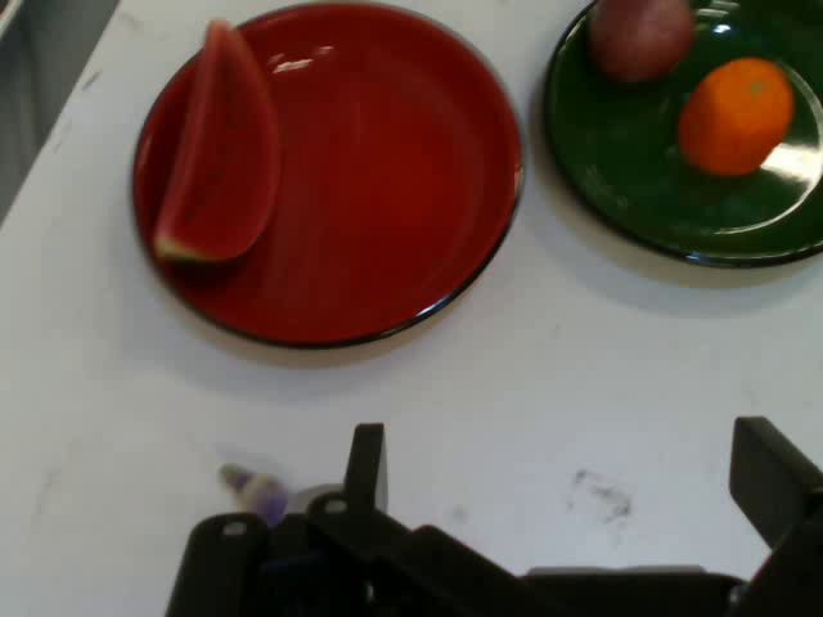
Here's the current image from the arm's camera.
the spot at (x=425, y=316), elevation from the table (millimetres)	19
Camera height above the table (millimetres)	451
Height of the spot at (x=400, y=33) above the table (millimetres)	32
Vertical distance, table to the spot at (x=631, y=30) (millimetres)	55
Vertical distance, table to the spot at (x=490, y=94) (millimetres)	32
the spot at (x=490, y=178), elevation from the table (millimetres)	18
